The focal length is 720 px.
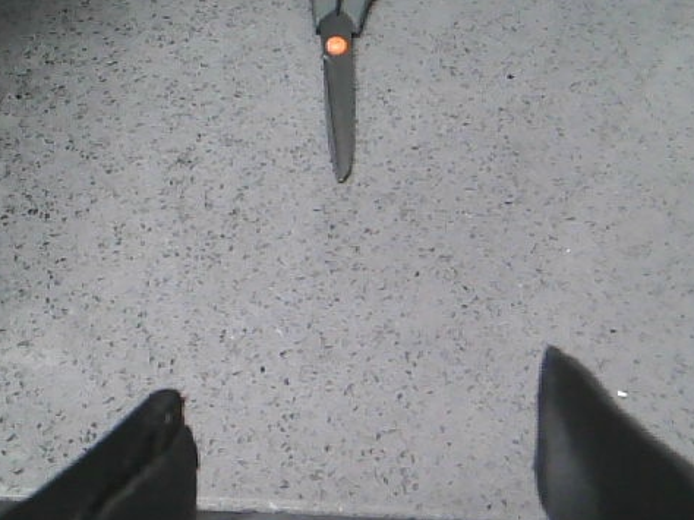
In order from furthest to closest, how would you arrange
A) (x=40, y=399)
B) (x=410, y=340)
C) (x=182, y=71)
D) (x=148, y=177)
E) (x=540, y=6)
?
1. (x=540, y=6)
2. (x=182, y=71)
3. (x=148, y=177)
4. (x=410, y=340)
5. (x=40, y=399)

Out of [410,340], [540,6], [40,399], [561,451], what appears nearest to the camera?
[561,451]

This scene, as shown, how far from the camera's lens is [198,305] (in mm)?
278

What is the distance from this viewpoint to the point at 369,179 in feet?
1.044

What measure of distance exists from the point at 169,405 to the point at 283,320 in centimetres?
17.2

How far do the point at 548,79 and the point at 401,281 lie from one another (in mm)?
147

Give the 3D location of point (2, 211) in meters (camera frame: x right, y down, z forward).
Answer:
(-0.138, -0.019, 0.292)

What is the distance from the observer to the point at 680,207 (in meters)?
0.325

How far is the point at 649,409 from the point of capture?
0.889ft

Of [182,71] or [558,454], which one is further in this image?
[182,71]

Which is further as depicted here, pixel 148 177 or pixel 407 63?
pixel 407 63

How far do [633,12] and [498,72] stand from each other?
0.100 meters

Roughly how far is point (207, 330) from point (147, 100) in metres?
0.122

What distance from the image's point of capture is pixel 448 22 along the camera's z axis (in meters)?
0.380

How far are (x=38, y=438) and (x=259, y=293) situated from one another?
0.298 feet

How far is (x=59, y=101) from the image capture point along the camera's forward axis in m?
0.325

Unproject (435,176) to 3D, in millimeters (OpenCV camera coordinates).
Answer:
(40, -38, 322)

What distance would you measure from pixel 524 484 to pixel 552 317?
69 mm

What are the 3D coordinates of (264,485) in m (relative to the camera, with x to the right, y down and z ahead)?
(-0.028, 0.075, 0.245)

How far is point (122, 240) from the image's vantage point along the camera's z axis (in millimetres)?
290

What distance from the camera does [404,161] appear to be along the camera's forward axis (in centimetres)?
32.6

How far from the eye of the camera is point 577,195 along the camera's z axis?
324mm
